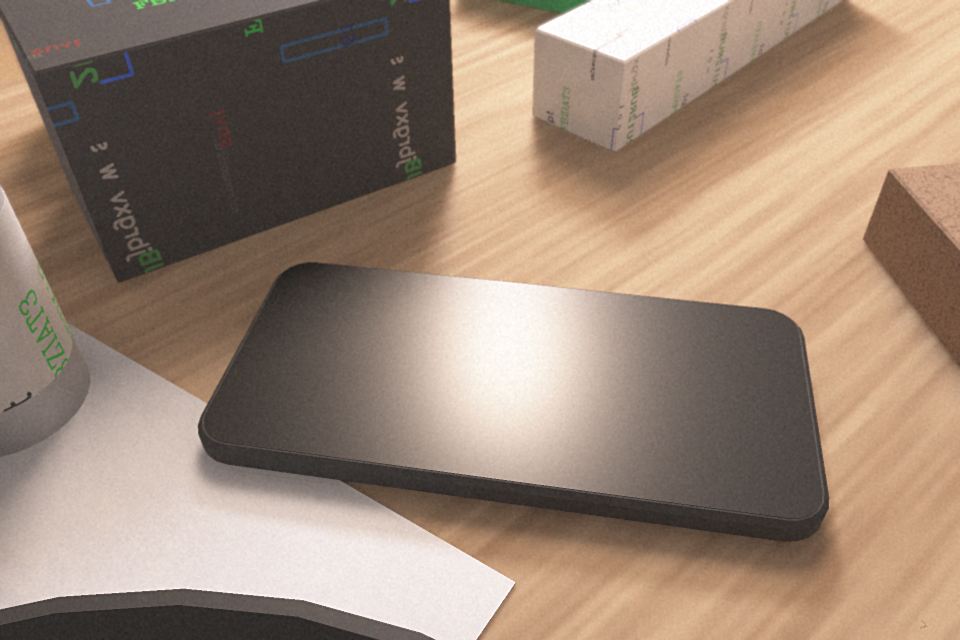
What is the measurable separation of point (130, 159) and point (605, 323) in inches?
5.88

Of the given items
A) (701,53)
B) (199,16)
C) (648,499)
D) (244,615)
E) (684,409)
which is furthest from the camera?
(701,53)

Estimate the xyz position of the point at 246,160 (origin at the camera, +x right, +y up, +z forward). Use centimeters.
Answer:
(-7.6, 5.2, 27.2)

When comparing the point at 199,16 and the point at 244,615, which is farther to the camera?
the point at 199,16

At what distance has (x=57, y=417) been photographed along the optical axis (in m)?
0.225

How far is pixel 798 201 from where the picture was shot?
0.989ft

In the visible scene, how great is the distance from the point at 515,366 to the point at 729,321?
0.065 meters

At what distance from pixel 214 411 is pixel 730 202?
191mm

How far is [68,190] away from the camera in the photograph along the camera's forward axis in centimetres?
31.3

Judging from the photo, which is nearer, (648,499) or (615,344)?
(648,499)

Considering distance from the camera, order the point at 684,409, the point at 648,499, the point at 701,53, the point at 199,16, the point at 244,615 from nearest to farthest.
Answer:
the point at 244,615 → the point at 648,499 → the point at 684,409 → the point at 199,16 → the point at 701,53

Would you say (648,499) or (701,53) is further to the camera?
(701,53)

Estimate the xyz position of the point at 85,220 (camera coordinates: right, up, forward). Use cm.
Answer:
(-14.1, 3.6, 29.9)

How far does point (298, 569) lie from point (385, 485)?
0.029 m

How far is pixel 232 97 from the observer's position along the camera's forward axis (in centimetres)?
25.7

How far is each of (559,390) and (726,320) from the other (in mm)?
57

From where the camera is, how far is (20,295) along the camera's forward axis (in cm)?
20.4

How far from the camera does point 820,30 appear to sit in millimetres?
405

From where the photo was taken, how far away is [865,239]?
282 millimetres

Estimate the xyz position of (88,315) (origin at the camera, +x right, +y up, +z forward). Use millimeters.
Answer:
(-122, 1, 262)

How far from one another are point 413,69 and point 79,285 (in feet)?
0.432

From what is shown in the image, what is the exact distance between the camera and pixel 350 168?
0.297 metres

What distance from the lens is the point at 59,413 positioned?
0.226 m
